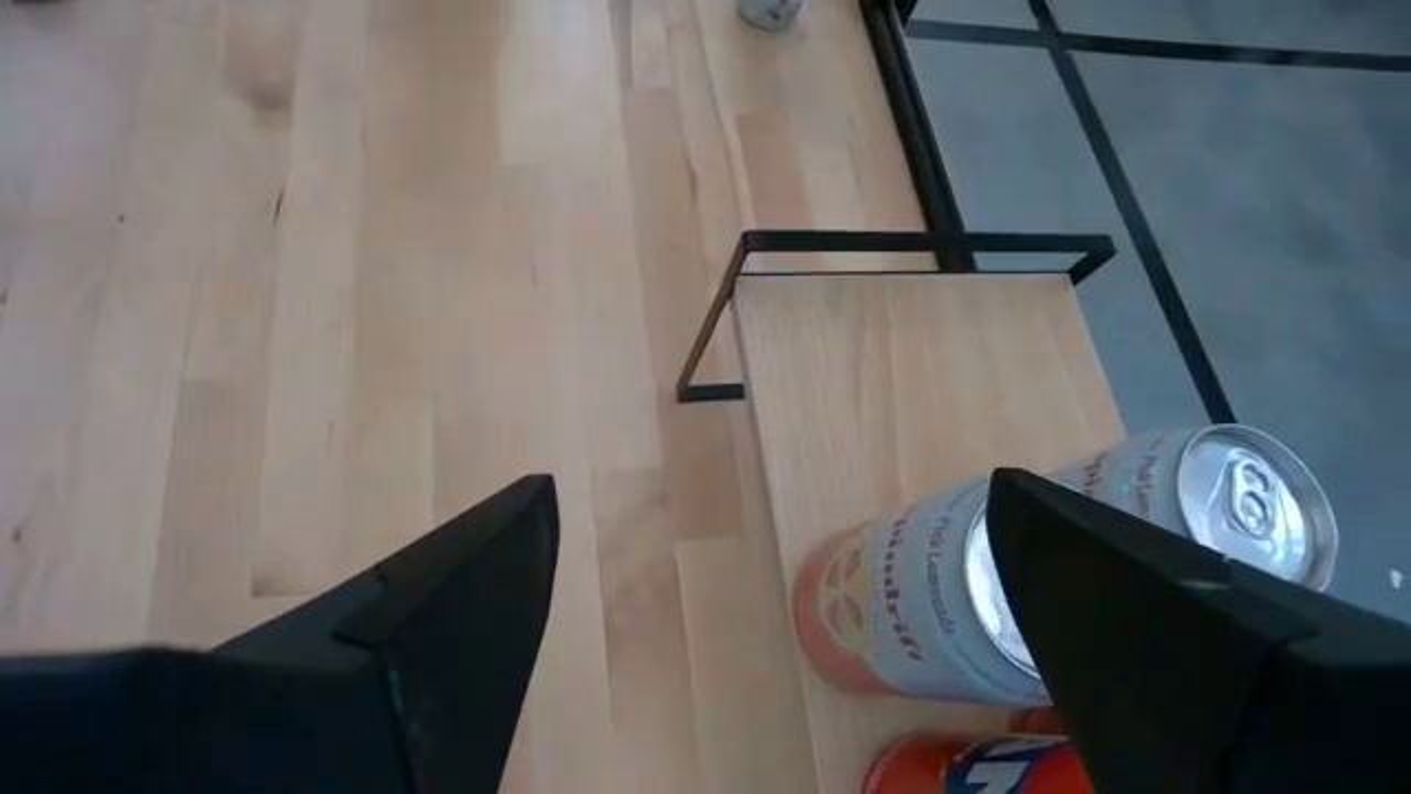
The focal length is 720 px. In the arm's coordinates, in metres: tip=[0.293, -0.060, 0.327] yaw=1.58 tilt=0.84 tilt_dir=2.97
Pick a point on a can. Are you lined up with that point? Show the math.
Can: pixel (1002, 764)
Spot straight below the gripper: (608, 687)
Error right in the picture ≈ 0.103 m
Error up in the picture ≈ -0.035 m
Picture right, in the arm's axes = (cos(yaw), sin(yaw)) = (cos(1.58), sin(1.58)) = (-0.009, 1.000)
Picture up, in the arm's axes = (-sin(yaw), cos(yaw)) = (-1.000, -0.009)
Move = error right * picture right + error up * picture up = 0.103 * (-0.009, 1.000) + (-0.035) * (-1.000, -0.009) = (0.034, 0.103) m
Goal = tip + move = (0.293, -0.060) + (0.034, 0.103) = (0.327, 0.043) m
Length of the move = sqrt(0.034^2 + 0.103^2) = 0.108 m
Lined up (within 0.02 m)? 0.108 >= 0.02, so no
